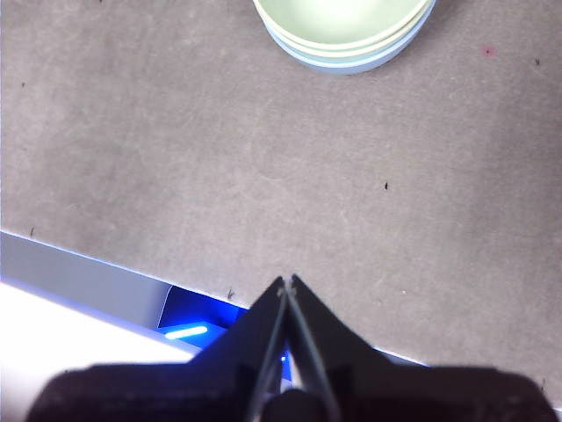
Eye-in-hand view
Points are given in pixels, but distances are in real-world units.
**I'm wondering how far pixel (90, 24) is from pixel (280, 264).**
around 0.316 meters

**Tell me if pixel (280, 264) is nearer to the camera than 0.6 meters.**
yes

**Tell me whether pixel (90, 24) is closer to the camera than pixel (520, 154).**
no

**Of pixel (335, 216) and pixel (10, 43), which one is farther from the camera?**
pixel (10, 43)

